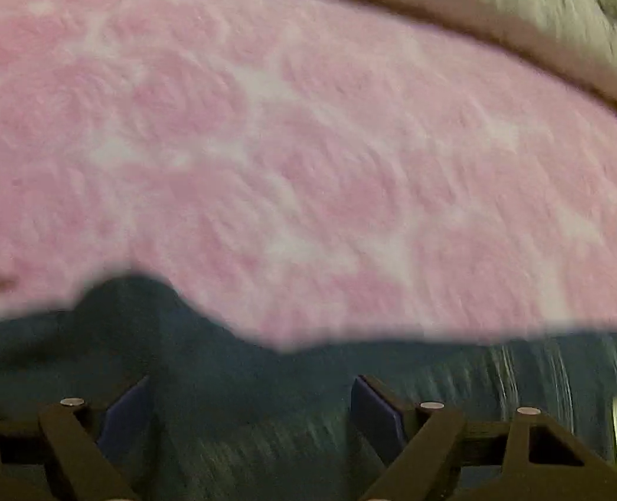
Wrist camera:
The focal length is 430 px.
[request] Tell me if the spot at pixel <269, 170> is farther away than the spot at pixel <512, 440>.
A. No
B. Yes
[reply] B
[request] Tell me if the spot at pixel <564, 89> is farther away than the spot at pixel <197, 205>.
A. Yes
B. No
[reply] A
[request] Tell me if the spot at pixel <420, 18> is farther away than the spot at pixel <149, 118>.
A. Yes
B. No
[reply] A
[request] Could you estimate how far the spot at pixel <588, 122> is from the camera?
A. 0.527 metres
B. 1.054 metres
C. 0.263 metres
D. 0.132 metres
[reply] A
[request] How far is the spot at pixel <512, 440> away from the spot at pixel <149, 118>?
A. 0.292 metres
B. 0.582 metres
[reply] A
